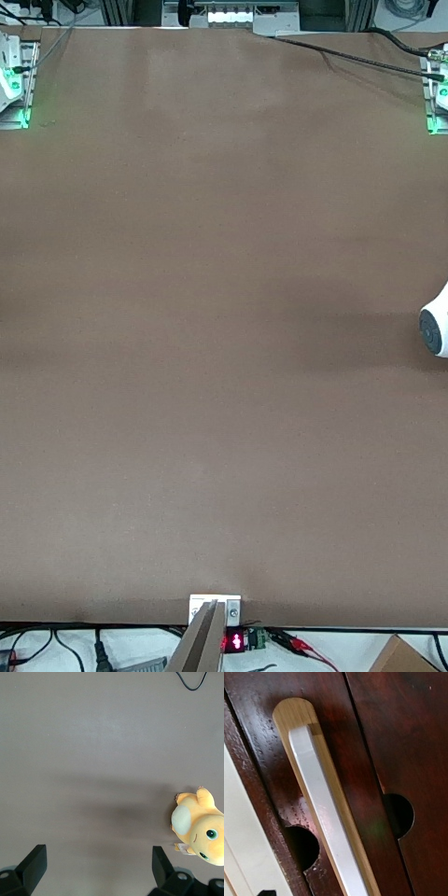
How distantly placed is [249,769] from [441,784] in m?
0.149

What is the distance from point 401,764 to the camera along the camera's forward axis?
0.230 meters

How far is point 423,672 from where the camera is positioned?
0.702 feet

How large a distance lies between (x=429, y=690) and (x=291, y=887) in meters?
0.192

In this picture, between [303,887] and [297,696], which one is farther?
[303,887]

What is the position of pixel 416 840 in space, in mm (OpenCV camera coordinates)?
(68, 48, 246)

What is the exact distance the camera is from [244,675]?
0.212 metres

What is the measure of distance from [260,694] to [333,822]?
10.2 centimetres

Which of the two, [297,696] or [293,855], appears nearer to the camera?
[297,696]

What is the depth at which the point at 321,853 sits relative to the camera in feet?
0.810

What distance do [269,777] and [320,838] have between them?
0.200 ft

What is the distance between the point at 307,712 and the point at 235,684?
5.0cm

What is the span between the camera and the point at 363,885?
0.219 m

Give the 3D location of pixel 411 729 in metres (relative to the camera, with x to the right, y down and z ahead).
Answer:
(0.058, -0.042, 0.224)

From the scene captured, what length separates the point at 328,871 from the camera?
0.252 m

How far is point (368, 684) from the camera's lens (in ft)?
0.704

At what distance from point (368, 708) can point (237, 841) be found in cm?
14.2

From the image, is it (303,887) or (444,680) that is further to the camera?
(303,887)

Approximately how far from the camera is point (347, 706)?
0.219 m

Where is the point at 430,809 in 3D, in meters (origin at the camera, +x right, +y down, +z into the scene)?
(0.079, 0.021, 0.240)

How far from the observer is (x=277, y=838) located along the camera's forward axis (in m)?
0.242
